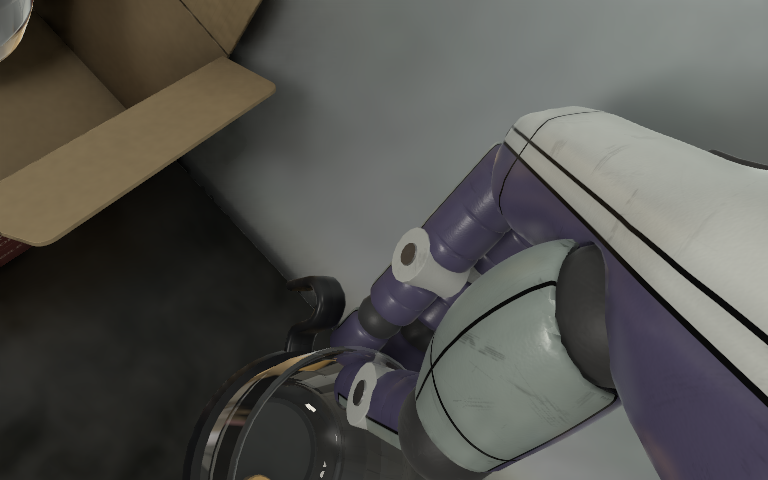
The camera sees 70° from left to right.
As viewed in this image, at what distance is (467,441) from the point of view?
97 mm

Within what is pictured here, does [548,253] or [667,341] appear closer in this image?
[667,341]

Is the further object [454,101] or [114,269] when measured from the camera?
[114,269]

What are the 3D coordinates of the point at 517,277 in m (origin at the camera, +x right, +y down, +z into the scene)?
(0.021, 0.006, 0.086)

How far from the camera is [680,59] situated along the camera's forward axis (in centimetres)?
18.1

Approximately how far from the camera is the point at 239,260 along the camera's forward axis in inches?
14.99

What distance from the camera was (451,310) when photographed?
9.9 centimetres

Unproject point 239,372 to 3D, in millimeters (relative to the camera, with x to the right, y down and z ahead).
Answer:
(-43, 40, 165)

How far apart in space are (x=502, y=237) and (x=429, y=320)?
3.5 cm

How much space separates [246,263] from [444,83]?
0.208 meters

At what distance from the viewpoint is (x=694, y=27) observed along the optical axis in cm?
17.3

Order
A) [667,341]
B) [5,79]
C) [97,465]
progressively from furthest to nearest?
1. [5,79]
2. [97,465]
3. [667,341]

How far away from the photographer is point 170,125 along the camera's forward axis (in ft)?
0.768

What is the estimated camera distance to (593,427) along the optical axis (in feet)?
1.067

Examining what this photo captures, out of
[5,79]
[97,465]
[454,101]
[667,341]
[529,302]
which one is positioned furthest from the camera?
[5,79]

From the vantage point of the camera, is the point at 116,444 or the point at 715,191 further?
the point at 116,444

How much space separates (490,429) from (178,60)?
281 millimetres

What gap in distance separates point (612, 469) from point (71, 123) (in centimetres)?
39.7

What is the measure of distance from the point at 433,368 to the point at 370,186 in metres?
0.209

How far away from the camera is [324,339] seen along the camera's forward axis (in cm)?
39.9

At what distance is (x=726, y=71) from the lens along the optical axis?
176 millimetres

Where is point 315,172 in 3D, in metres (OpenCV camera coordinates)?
(-0.040, -0.039, 0.318)

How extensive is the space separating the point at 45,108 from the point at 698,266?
0.374m
